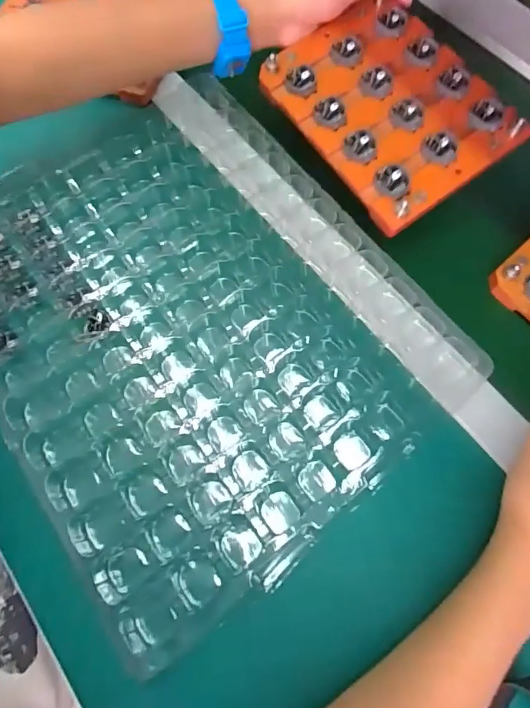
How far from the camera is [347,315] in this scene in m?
0.38

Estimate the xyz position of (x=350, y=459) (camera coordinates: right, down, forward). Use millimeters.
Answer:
(60, 72, 343)

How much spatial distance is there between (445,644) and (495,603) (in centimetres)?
3.5

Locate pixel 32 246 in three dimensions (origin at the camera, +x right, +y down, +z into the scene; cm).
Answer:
(-19.6, -9.2, 38.6)

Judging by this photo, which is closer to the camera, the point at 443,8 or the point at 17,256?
the point at 17,256

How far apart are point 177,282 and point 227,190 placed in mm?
99

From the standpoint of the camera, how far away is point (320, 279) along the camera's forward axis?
385mm

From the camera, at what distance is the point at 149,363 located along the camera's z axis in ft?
1.20

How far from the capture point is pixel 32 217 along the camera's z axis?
1.281ft

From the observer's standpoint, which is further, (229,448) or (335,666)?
(229,448)

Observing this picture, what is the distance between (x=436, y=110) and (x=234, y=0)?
0.620 feet

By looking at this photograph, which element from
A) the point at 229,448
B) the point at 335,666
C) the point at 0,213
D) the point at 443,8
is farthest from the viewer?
the point at 443,8

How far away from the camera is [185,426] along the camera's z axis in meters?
0.35

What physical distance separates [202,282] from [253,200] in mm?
90

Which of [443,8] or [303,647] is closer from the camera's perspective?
[303,647]

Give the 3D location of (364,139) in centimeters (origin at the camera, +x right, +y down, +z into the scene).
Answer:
(8.2, -17.8, 36.4)

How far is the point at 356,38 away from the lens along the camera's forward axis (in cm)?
37.8

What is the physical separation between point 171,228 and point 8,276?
5.37 inches

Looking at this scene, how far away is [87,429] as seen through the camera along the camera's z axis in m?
0.34

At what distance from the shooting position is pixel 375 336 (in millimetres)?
373

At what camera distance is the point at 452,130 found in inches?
14.31

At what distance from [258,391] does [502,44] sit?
0.48 m

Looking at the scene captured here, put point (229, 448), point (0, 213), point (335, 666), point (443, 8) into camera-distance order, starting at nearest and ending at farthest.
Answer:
point (335, 666), point (229, 448), point (0, 213), point (443, 8)
